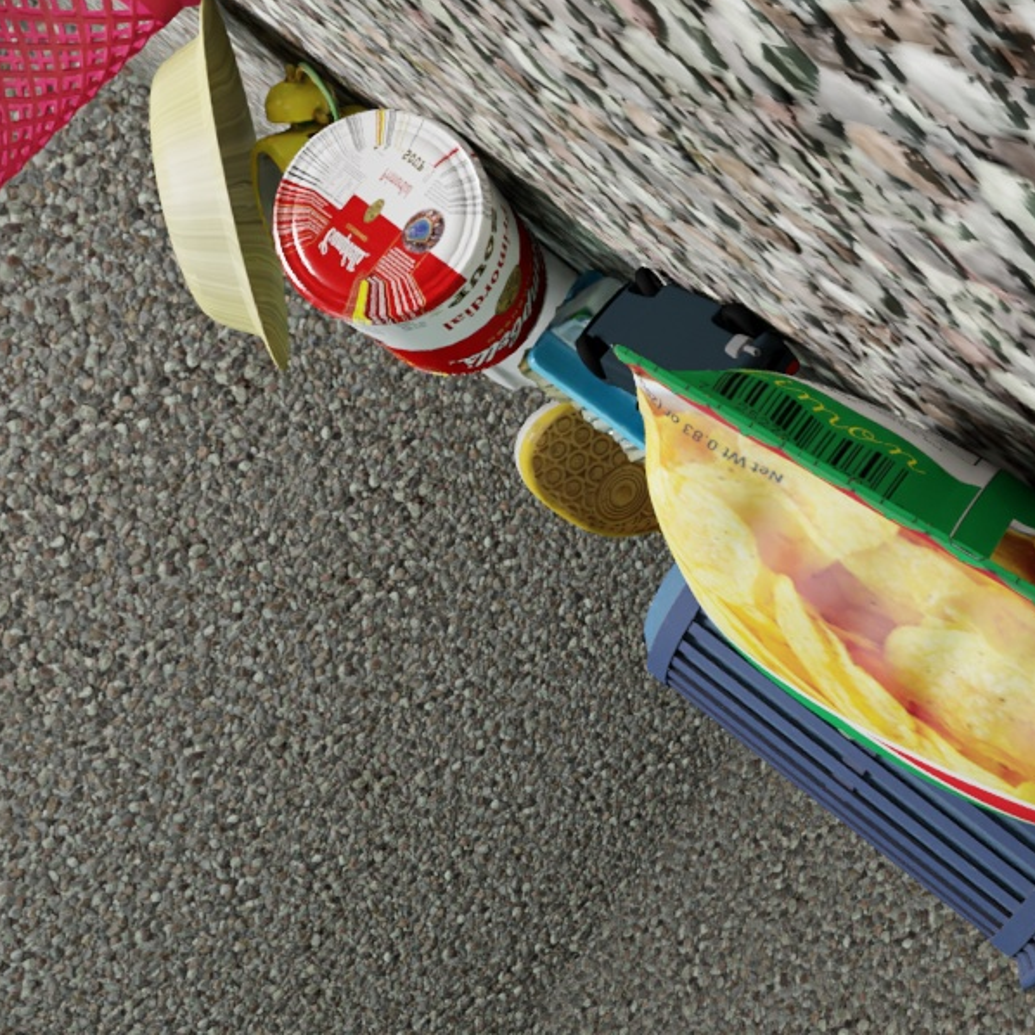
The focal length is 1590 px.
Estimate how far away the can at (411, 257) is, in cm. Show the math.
Endpoints: (290, 162), (541, 314)
Actual span ≈ 12.4 cm
Span in pixels = sqrt((541 - 290)^2 + (314 - 162)^2) = 293 px
Distance from the camera = focal length * actual span / span in pixels = 1590 * 12.4 / 293 = 67.3 cm
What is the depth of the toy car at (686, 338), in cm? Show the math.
Endpoints: (578, 355), (778, 331)
Actual span ≈ 7.2 cm
Span in pixels = sqrt((778 - 578)^2 + (355 - 331)^2) = 201 px
Distance from the camera = focal length * actual span / span in pixels = 1590 * 7.2 / 201 = 57.0 cm
